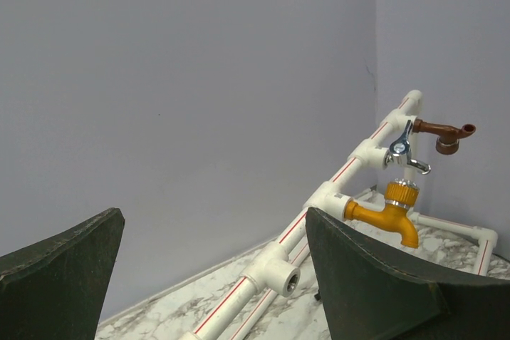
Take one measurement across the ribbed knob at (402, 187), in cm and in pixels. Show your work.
Real size ≈ 3.2 cm
Edge pixels: (399, 202), (404, 179)
Apparent size = √((404 − 399)² + (202 − 179)²) = 24 px
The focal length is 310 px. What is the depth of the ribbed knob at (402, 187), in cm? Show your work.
Depth = focal length × real size ÷ apparent size = 310 × 3.2 ÷ 24 = 41.3 cm
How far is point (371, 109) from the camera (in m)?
0.93
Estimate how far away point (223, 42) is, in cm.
67.5
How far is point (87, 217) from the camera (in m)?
0.71
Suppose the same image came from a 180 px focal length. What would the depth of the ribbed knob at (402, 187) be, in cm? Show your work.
Depth = focal length × real size ÷ apparent size = 180 × 3.2 ÷ 24 = 24.0 cm
